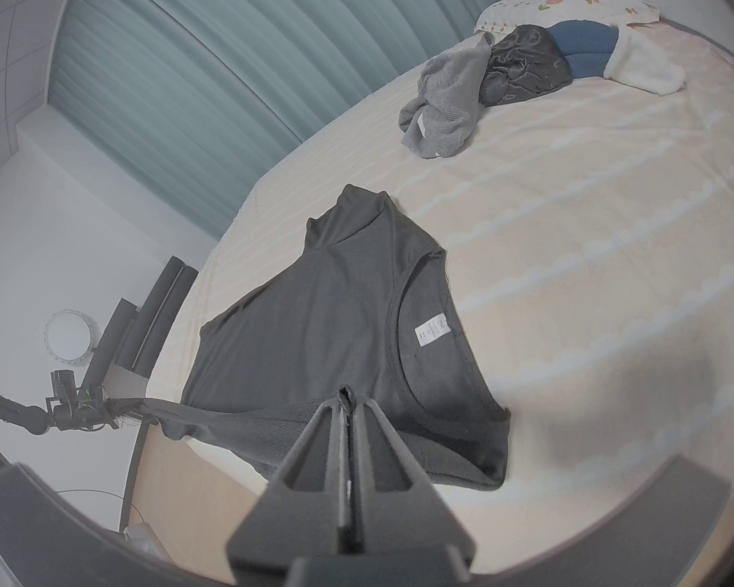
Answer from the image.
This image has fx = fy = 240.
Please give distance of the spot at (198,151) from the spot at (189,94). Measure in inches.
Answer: The vector from the spot at (198,151) to the spot at (189,94) has a length of 19.7 in.
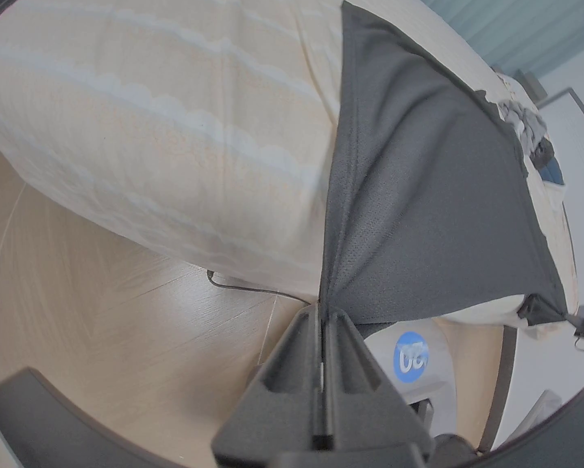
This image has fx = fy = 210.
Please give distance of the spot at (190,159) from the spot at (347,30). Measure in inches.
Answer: The vector from the spot at (190,159) to the spot at (347,30) has a length of 9.5 in.
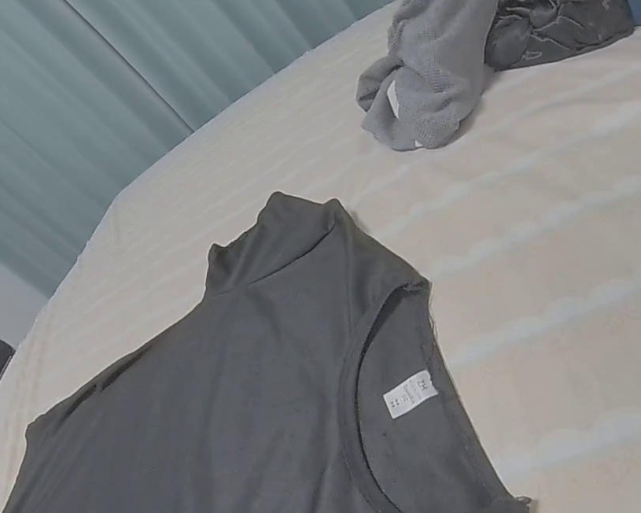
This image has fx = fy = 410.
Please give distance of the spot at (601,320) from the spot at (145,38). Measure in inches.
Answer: The vector from the spot at (601,320) to the spot at (145,38) has a length of 71.5 in.
